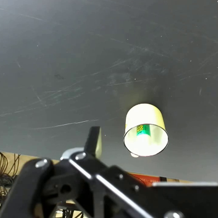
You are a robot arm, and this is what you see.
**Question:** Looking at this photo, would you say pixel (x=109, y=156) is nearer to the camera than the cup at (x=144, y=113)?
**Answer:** No.

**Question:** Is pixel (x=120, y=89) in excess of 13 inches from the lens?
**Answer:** Yes.

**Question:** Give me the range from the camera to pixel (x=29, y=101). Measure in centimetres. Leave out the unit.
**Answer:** 54

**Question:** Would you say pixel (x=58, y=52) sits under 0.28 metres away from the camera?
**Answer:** No.

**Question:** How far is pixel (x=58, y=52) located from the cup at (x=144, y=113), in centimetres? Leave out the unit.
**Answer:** 22

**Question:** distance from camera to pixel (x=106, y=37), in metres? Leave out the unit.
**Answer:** 0.43

